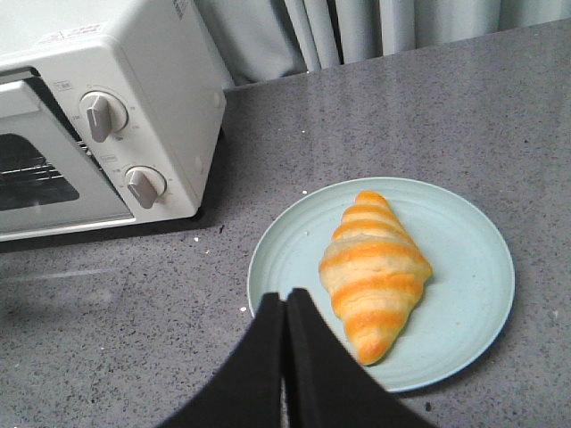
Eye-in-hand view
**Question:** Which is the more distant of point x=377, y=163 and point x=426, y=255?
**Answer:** Point x=377, y=163

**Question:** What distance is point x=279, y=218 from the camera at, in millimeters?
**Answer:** 395 millimetres

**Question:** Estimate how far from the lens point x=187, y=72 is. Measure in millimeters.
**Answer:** 444 millimetres

